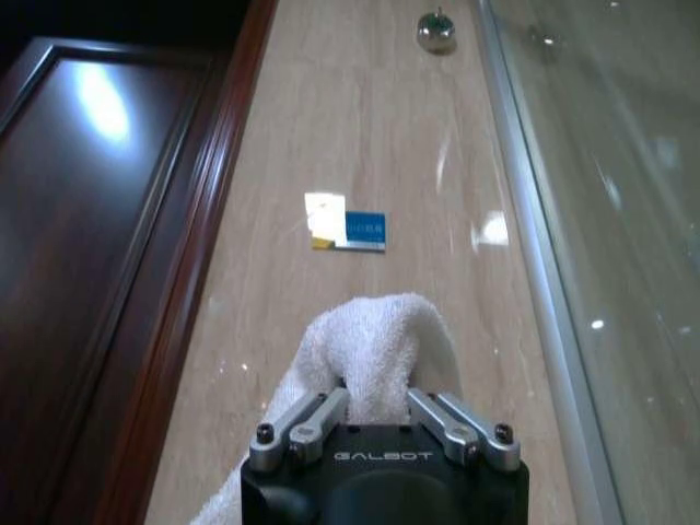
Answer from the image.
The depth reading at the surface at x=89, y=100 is 31.4in.
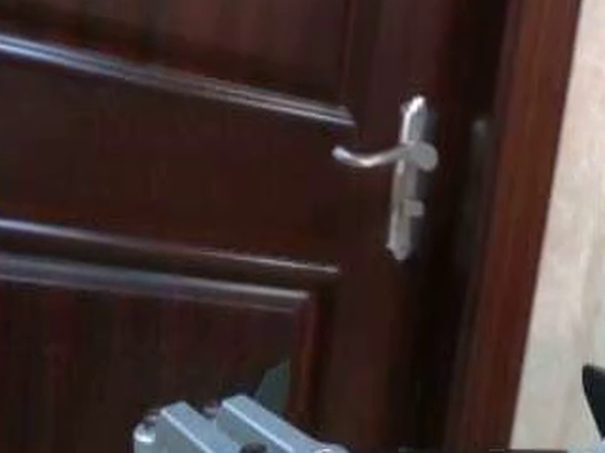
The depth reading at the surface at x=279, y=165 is 26.4in.
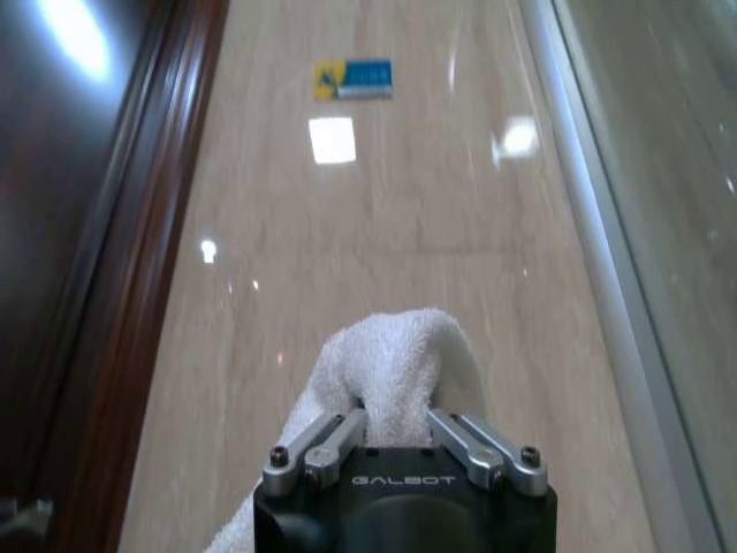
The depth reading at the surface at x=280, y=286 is 20.6in.
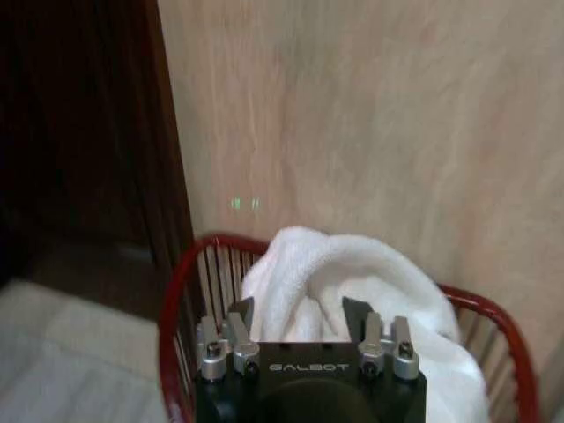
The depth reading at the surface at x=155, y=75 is 12.9in.
